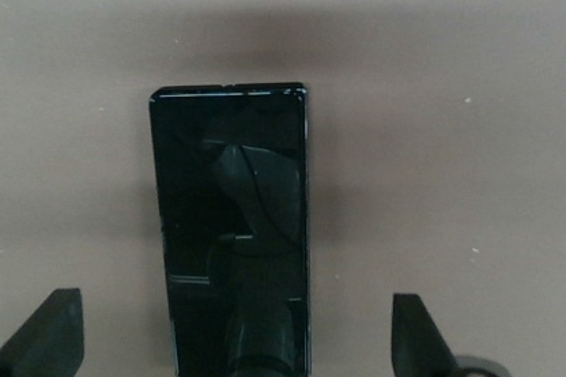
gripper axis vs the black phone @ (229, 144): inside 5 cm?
yep
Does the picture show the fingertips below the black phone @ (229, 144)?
yep
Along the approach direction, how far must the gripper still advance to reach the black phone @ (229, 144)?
8.0 cm
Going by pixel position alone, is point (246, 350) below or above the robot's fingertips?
below
